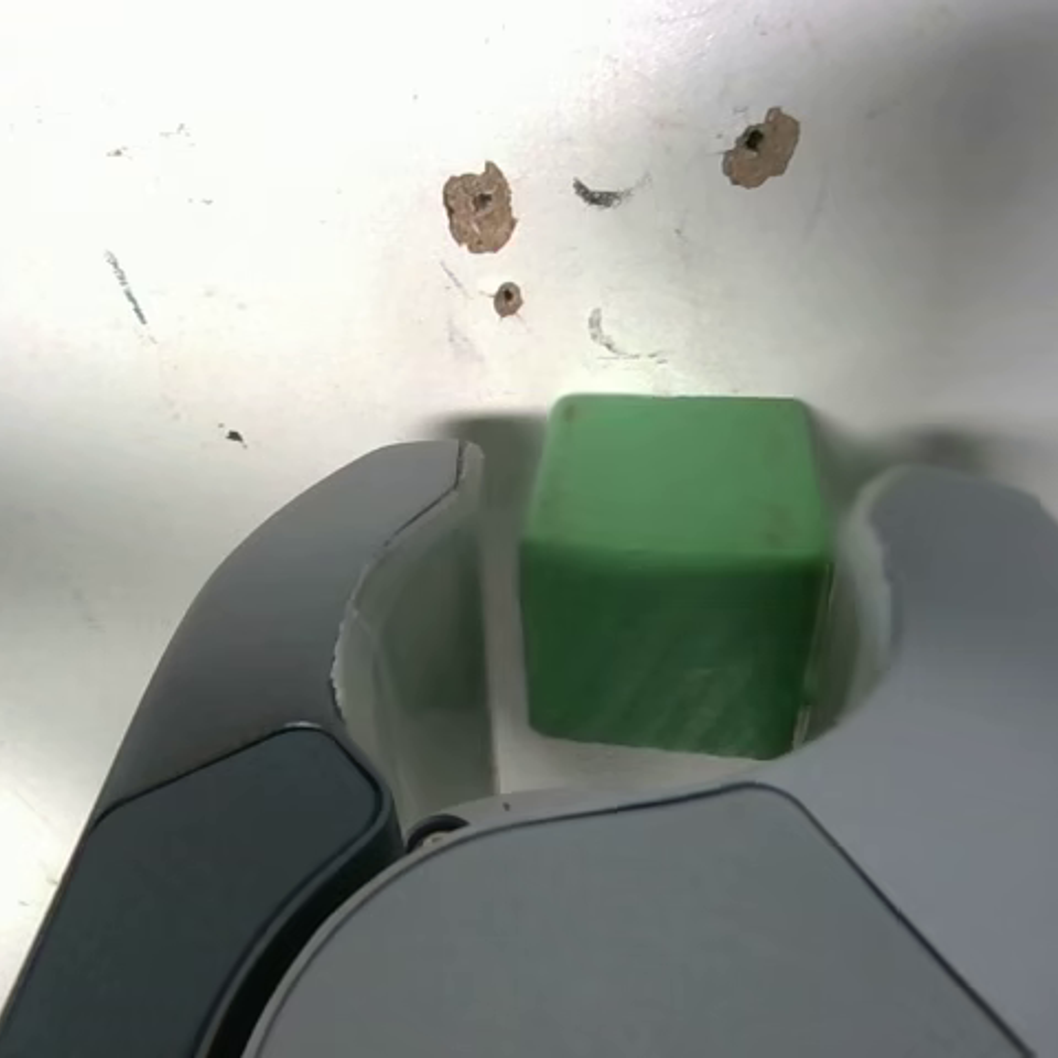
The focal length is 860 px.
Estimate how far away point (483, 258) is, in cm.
13.2
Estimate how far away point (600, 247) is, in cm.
12.7
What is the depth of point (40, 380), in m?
0.163
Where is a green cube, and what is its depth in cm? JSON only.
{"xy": [671, 569], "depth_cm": 10.7}
